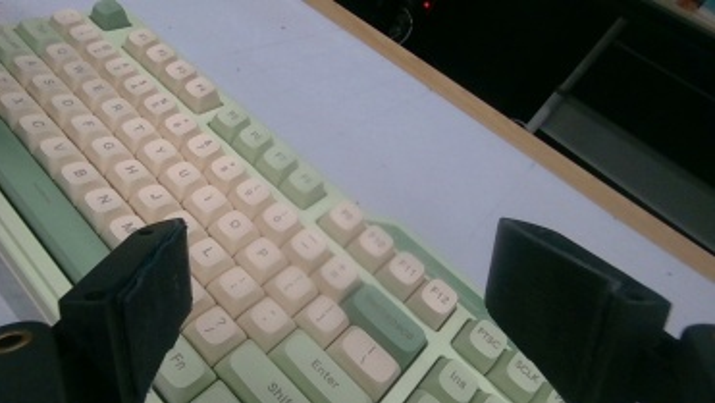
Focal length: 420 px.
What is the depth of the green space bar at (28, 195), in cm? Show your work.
Physical span ≈ 1.7 cm
Opposite edges: (16, 205), (49, 179)
Span in pixels = √((49 - 16)² + (205 - 179)²) = 42 px
Depth = focal length · physical span / span in pixels = 420 · 1.7 / 42 = 17.0 cm
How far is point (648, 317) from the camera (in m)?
0.066
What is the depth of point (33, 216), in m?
0.168
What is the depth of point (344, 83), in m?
0.370
